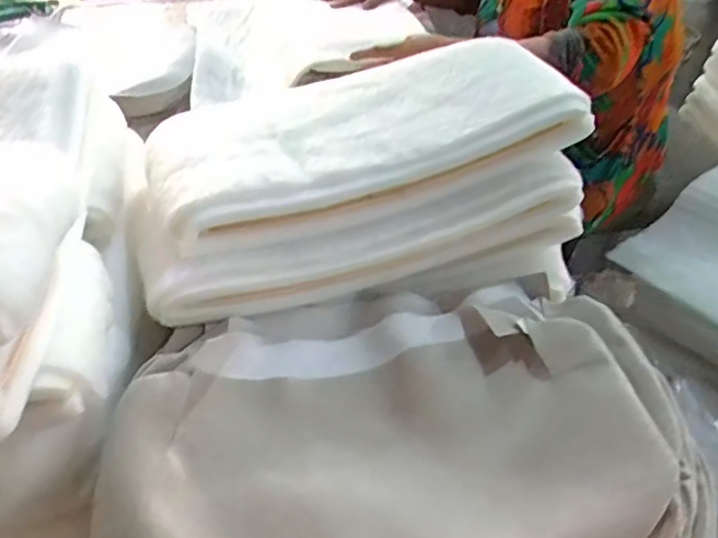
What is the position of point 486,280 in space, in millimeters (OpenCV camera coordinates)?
(146, 13, 724)

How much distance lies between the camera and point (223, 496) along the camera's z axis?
499 millimetres

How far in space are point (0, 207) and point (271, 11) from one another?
97.3 cm

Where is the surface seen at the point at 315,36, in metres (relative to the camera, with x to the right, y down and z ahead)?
(-0.081, -0.432, 1.164)

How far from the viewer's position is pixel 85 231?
1.965 ft

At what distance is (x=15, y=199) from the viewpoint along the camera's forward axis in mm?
432

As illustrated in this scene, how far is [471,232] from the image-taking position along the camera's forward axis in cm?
68.9

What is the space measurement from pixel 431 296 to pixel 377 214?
0.439 feet

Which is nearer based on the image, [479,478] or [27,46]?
[479,478]

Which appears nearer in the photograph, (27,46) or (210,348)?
(210,348)

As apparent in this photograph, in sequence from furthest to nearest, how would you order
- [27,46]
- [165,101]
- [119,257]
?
[27,46] > [165,101] > [119,257]

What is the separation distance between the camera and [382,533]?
1.561 ft

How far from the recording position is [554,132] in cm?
67.8

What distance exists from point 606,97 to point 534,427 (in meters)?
0.740

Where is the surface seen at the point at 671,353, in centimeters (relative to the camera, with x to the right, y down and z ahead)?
(57.5, 15.6, 117.1)

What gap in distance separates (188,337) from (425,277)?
0.855 ft

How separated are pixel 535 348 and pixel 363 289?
0.187m

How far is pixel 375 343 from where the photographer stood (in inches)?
25.42

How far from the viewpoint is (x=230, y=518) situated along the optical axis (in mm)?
486

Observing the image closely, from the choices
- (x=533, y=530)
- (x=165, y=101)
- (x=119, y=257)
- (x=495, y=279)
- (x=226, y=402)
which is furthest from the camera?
(x=165, y=101)

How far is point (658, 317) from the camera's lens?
1.190 meters

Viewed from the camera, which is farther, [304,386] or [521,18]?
[521,18]

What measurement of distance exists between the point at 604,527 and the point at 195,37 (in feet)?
3.424
